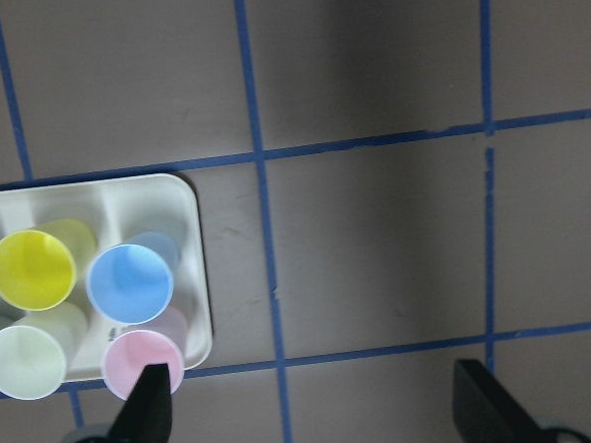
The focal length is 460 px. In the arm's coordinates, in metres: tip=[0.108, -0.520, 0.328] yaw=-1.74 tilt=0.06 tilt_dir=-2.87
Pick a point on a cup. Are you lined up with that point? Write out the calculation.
Cup: at (37, 263)
Where the gripper would land: (278, 205)
Offset right in the image ≈ -0.226 m
Offset up in the image ≈ -0.038 m
Image right, in the arm's axes = (cos(yaw), sin(yaw)) = (cos(-1.74), sin(-1.74)) = (-0.168, -0.986)
Image up, in the arm's axes = (-sin(yaw), cos(yaw)) = (0.986, -0.168)
Move = offset right × image right + offset up × image up = -0.226 × (-0.168, -0.986) + (-0.038) × (0.986, -0.168) = (0.001, 0.229) m
Goal = tip + move = (0.108, -0.520) + (0.001, 0.229) = (0.109, -0.291) m
Distance to move = √(0.001² + 0.229²) = 0.229 m
Lined up (within 0.02 m)? 0.229 ≥ 0.02, so no
